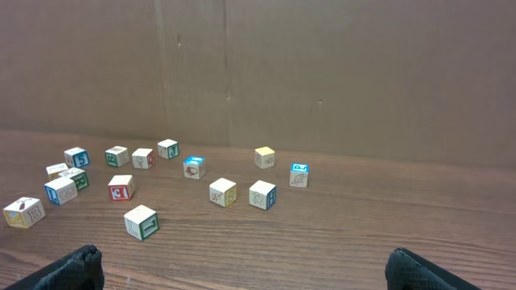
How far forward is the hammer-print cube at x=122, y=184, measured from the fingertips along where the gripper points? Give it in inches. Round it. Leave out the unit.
12
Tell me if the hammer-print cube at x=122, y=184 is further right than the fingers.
Nope.
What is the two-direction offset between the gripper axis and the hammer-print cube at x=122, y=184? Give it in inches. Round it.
left: 8, then down: 6
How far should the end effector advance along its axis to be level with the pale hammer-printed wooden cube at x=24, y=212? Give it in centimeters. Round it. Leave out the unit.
24
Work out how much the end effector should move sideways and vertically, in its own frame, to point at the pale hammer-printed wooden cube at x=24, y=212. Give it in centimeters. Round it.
left: 31, then down: 15
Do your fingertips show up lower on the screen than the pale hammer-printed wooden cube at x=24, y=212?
Yep.
